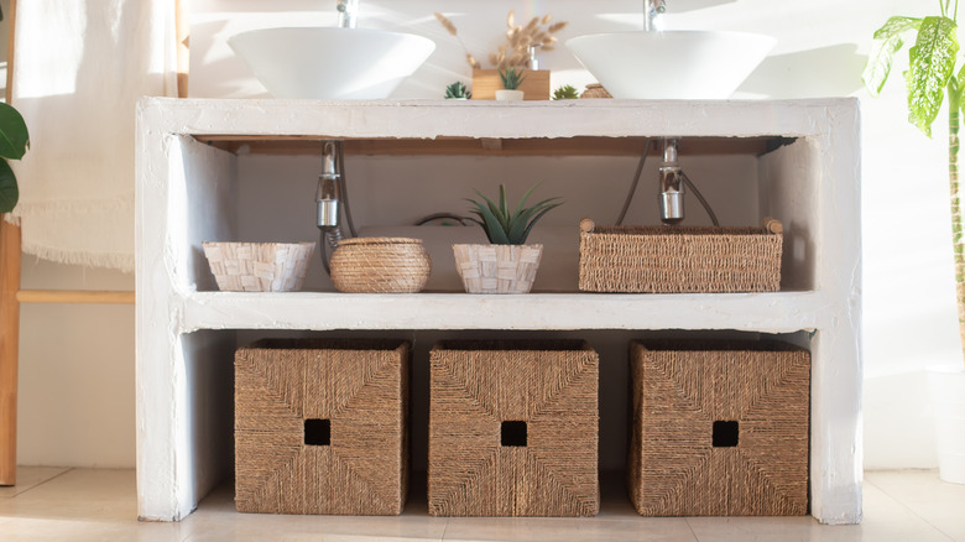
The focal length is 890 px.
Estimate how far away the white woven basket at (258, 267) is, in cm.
165.7
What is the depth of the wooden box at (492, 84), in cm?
183.5
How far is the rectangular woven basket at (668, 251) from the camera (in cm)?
163.6
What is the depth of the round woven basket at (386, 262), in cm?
164.8
